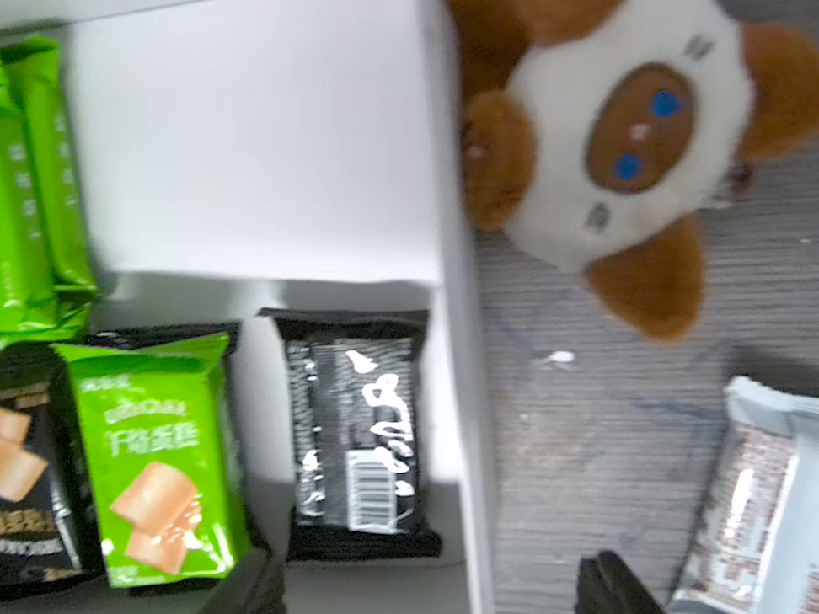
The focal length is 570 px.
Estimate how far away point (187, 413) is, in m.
0.167
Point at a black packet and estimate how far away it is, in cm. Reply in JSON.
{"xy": [348, 350], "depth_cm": 17.4}
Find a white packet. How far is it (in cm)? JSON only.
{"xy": [815, 463], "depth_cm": 16.0}
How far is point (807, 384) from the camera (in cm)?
17.3
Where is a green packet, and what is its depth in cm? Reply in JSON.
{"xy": [152, 396], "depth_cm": 16.7}
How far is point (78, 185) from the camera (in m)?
0.192
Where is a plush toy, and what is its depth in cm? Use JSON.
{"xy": [623, 94], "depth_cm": 13.3}
